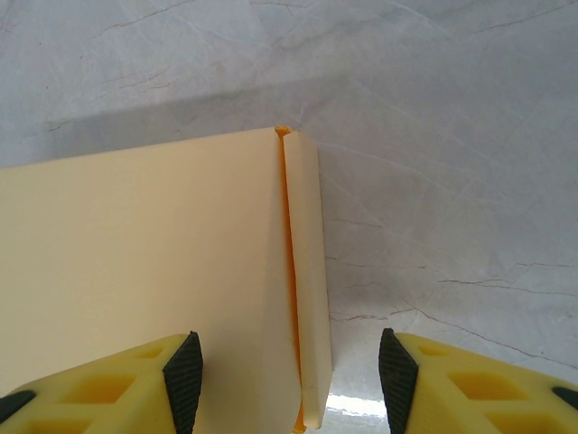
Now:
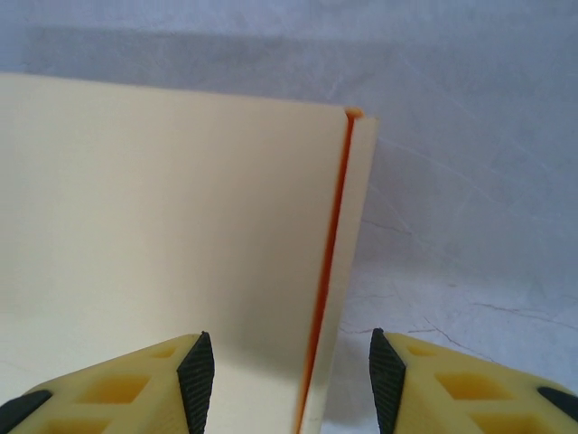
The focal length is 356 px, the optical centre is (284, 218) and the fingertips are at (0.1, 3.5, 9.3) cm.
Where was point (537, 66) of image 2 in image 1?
[463, 75]
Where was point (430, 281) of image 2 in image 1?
[403, 266]
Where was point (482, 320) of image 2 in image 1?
[452, 295]
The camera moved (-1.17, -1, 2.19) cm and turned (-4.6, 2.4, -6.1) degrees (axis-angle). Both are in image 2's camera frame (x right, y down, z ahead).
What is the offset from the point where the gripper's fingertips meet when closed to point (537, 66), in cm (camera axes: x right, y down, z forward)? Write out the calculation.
In image 1: (463, 75)
Lens distortion: small
With the camera's turn undone = (463, 75) rotated by (4.6, -2.4, 6.1) degrees = (466, 64)
Disparity in x = 466 − 537 = -71 px
Pixels from centre = 466 − 284 = 182 px
Depth = (focal length × move right − pixels from centre × move ahead) / disparity = (356 × (-1.17) − 182 × 2.19) / (-71) = (-416.52 − 398.58) / (-71) = -815.1 / (-71) = 11.5 cm
Right of the camera ≈ 8.3 cm
Down from the camera ≈ -5.0 cm
From the fingertips = (right, down, depth) − fingertips = (8.3, -5.0, 11.5) − (0.1, 3.5, 9.3) = (8.2, -8.5, 2.2) cm
Between the fingers? no
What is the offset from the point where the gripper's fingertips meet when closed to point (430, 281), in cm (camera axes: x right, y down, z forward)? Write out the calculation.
In image 1: (403, 266)
Lens distortion: small
With the camera's turn undone = (403, 266) rotated by (4.6, -2.4, 6.1) degrees = (382, 248)
Disparity in x = 382 − 430 = -48 px
Pixels from centre = 382 − 284 = 98 px
Depth = (focal length × move right − pixels from centre × move ahead) / disparity = (356 × (-1.17) − 98 × 2.19) / (-48) = (-416.52 − 214.62) / (-48) = -631.14 / (-48) = 13.1 cm
Right of the camera = (x − centre x) × depth / focal length = (430 − 284) × 13.1 / 356 = 5.4 cm
Down from the camera = (y − centre y) × depth / focal length = (281 − 218) × 13.1 / 356 = 2.3 cm
From the fingertips = (right, down, depth) − fingertips = (5.4, 2.3, 13.1) − (0.1, 3.5, 9.3) = (5.3, -1.2, 3.8) cm
Between the fingers? no
